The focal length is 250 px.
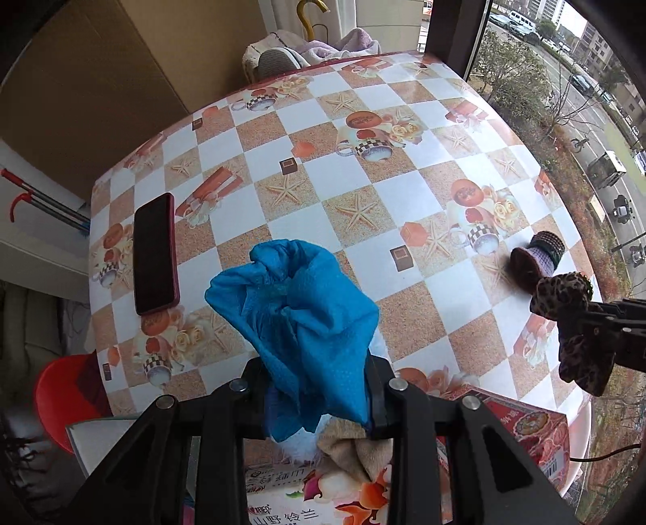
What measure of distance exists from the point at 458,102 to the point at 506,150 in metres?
0.119

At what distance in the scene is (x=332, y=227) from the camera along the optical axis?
0.266m

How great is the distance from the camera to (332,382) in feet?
0.233

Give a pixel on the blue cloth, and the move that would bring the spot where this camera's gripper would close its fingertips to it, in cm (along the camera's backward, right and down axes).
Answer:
[299,306], offset (4.7, -0.6, -2.4)

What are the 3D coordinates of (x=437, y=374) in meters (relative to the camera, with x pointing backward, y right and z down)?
(-0.219, 0.124, 0.101)

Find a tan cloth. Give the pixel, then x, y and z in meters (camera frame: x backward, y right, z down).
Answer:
(355, 453), at (-0.149, 0.028, 0.133)

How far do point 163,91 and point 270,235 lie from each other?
49.7 centimetres

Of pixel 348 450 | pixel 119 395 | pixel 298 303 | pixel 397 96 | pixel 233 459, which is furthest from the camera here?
pixel 397 96

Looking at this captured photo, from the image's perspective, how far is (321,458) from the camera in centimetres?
17.1

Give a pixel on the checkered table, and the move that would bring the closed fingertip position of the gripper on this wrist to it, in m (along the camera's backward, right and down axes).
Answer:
(403, 201), offset (-0.136, 0.101, -0.121)

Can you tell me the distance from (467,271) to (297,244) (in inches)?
8.96

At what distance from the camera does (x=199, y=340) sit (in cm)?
24.9

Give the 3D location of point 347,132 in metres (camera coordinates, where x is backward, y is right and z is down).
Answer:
(-0.298, 0.042, -0.196)

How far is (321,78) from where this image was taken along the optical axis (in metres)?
0.329

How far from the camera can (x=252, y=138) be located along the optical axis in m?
0.310

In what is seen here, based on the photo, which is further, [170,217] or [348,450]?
[170,217]

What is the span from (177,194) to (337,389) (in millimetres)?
343

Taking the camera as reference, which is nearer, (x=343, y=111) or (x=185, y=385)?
(x=185, y=385)

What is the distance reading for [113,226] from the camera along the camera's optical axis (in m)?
0.301

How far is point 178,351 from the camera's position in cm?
24.8

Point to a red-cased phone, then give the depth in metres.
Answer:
(155, 252), 0.271 metres
